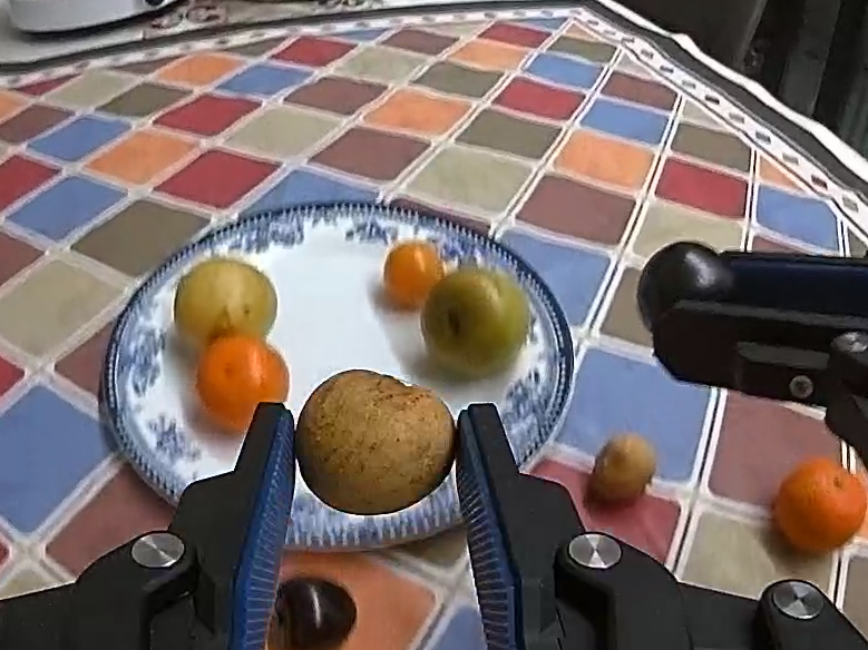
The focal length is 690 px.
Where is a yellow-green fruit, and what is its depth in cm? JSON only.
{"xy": [224, 298], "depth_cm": 29.4}
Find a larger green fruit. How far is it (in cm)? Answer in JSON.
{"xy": [475, 321], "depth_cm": 28.6}
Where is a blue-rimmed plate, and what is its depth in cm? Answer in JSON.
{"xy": [149, 351], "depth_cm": 31.1}
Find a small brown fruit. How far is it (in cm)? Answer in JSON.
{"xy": [625, 465], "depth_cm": 24.5}
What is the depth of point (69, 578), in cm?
22.5
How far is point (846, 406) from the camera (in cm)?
9.7
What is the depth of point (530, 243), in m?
0.394
